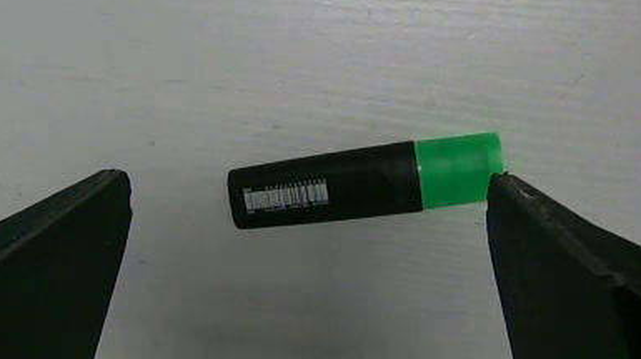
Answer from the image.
- Tell me whether the jaws would still fall short of the green marker at <367, 181> once pushed 8 cm along their axis. Reply YES or NO.
- NO
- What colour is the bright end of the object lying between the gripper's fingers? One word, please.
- Green
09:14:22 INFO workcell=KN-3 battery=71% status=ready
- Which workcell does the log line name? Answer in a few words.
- Workcell KN-3
- Within 4 cm, is the end effector aimed at the green marker at <367, 181>? Reply YES or NO.
- NO
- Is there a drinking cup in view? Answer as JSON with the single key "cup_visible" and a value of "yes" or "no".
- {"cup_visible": "no"}
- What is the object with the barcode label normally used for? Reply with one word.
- Highlighting
